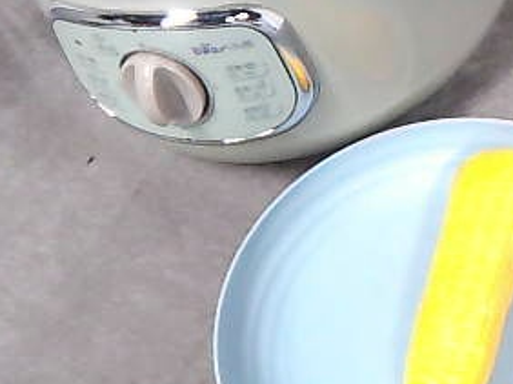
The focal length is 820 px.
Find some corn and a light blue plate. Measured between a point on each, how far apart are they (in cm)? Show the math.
Corn: pixel (493, 212), depth ≈ 33.9 cm
Light blue plate: pixel (324, 284), depth ≈ 38.3 cm
Difference across the image ≈ 7.5 cm
Depth difference = 38.3 - 33.9 = 4.4 cm
Straight-line distance = √(difference across the image² + depth difference²) = √(7.5² + 4.4²) = 8.7 cm
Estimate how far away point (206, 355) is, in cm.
38.8
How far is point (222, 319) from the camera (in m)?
0.37
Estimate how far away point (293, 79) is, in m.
0.35
